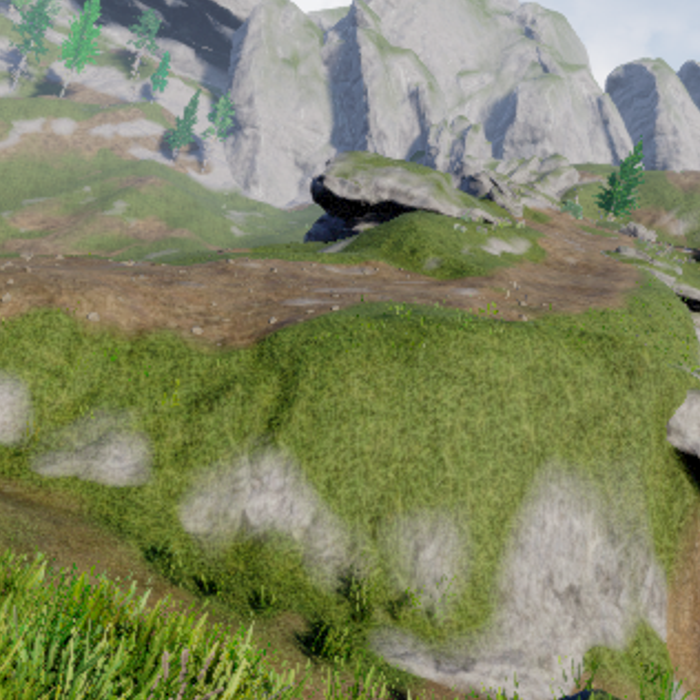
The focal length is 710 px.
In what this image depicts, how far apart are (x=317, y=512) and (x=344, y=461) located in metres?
1.28

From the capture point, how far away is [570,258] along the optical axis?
40.8 metres

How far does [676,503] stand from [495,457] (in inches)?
208

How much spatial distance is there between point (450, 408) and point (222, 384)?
229 inches

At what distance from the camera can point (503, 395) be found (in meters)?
19.0

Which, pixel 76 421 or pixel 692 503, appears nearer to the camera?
pixel 76 421

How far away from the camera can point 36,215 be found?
77353mm

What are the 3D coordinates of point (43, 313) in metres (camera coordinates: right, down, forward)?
(-7.85, -1.13, 19.32)

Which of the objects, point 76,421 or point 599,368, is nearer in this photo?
point 76,421

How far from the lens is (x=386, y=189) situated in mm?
46963

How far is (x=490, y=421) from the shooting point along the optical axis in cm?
1863

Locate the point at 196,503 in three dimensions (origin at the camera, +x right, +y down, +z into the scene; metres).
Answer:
(-3.29, 3.18, 16.98)

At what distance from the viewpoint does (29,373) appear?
1805 centimetres

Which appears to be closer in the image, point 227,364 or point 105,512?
point 105,512

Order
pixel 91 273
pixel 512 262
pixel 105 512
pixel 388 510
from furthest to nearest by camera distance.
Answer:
pixel 512 262 → pixel 91 273 → pixel 388 510 → pixel 105 512

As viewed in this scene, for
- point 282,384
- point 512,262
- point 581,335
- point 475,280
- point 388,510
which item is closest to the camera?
point 388,510

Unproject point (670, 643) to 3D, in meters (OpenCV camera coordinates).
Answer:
(7.83, 6.90, 18.25)

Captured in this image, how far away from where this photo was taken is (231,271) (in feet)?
88.6

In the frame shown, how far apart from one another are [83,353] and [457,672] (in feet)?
37.3

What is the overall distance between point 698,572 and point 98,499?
14589mm

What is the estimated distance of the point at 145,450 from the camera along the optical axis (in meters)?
17.6

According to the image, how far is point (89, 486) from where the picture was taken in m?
16.6

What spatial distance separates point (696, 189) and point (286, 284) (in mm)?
64999
